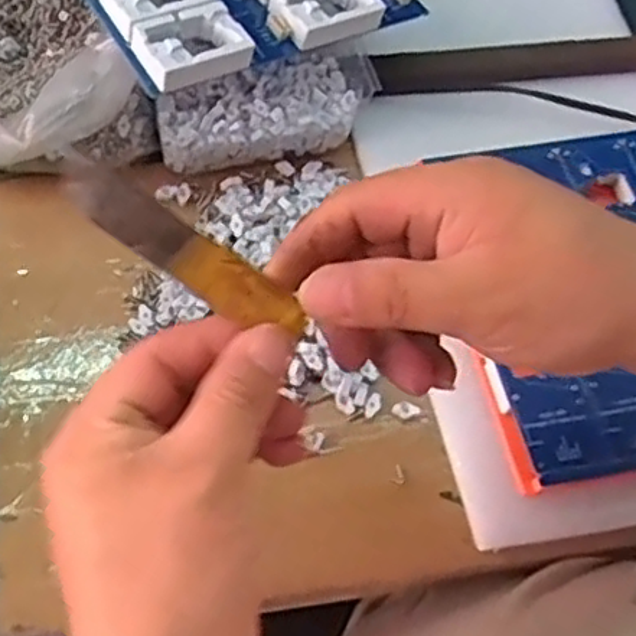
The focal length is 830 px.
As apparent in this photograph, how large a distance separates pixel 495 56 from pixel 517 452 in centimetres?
25.6

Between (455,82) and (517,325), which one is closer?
(517,325)

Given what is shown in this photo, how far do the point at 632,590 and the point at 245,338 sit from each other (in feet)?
0.733

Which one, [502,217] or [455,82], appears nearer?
[502,217]

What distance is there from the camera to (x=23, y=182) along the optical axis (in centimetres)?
48.1

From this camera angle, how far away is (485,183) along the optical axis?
11.36 inches

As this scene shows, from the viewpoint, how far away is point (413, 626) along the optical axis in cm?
42.8

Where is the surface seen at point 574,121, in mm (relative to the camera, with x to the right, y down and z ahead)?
(157, -125, 542)

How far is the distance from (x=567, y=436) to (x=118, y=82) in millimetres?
307

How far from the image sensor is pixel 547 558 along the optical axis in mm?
436

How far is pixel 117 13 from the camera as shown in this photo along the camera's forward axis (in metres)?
0.434

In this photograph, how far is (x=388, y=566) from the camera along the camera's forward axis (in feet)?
1.417

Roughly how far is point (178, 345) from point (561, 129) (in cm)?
35.8

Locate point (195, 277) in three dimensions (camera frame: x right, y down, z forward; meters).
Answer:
(-0.041, -0.013, 0.269)

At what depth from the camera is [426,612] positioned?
0.432m

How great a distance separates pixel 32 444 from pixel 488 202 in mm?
266

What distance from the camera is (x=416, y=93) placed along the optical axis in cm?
53.0

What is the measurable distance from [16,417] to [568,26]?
44.5 cm

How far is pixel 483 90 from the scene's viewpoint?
0.529 meters

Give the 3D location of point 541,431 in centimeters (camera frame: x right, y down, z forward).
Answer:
(10.6, 5.4, 43.3)
